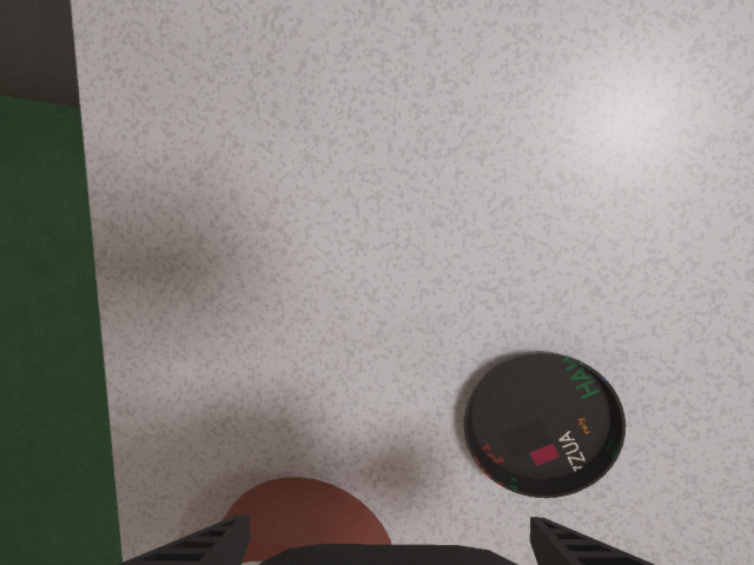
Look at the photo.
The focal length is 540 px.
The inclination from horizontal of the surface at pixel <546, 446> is 0°.
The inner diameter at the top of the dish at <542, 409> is 6.4 cm.
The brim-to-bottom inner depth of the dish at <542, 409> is 0.9 cm.
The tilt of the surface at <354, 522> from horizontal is 90°.
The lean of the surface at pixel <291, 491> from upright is 0°.
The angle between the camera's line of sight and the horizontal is 75°.
